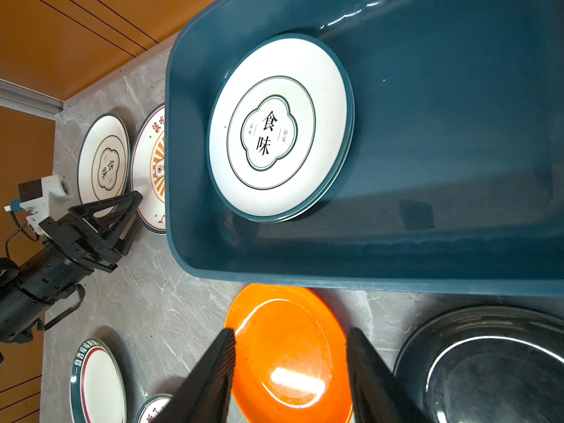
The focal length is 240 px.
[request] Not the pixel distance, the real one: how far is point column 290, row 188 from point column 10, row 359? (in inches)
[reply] about 30 inches
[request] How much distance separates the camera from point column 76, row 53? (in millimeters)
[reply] about 464 millimeters
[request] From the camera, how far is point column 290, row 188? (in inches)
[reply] about 9 inches
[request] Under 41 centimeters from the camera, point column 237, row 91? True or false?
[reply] true
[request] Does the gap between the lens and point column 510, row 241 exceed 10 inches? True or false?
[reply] false
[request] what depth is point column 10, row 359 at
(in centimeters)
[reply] about 56 centimeters
